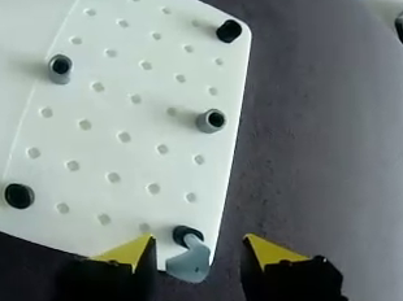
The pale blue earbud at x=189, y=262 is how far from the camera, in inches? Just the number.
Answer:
4.1
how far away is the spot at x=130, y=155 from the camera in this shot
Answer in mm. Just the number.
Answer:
129
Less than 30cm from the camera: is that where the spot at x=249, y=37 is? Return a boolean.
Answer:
true
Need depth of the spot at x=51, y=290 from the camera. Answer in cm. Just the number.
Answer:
10.8
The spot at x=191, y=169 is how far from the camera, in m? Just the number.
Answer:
0.142
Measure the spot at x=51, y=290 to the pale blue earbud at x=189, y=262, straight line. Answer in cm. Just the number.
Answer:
7.3
